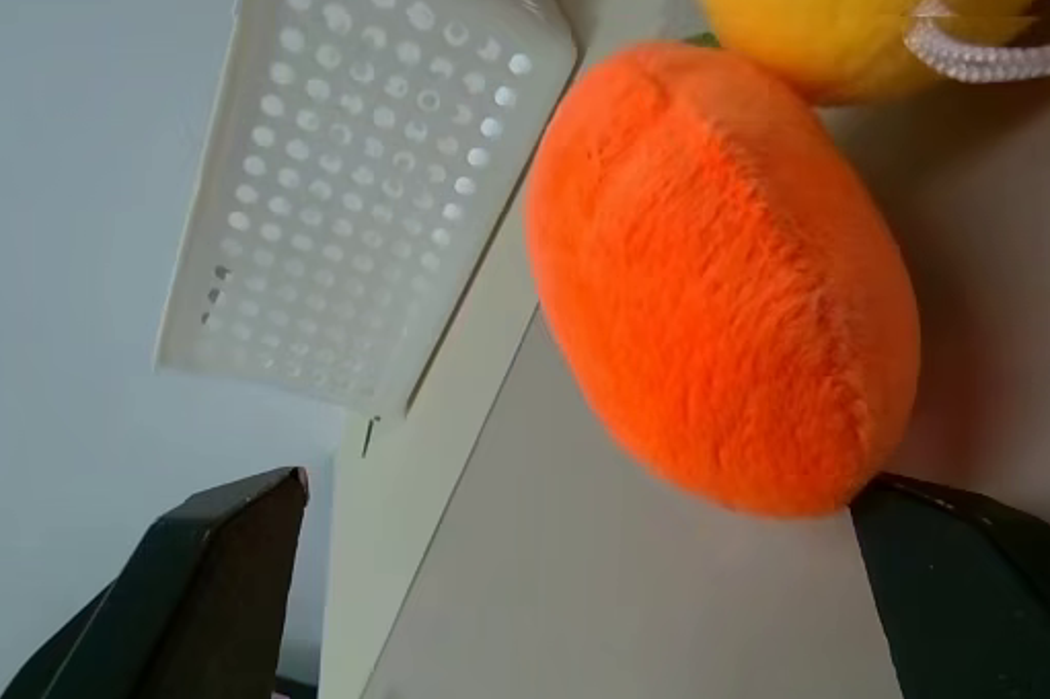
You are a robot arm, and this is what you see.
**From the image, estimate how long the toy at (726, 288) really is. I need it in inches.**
2.6 in.

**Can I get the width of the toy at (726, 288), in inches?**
1.8 in.

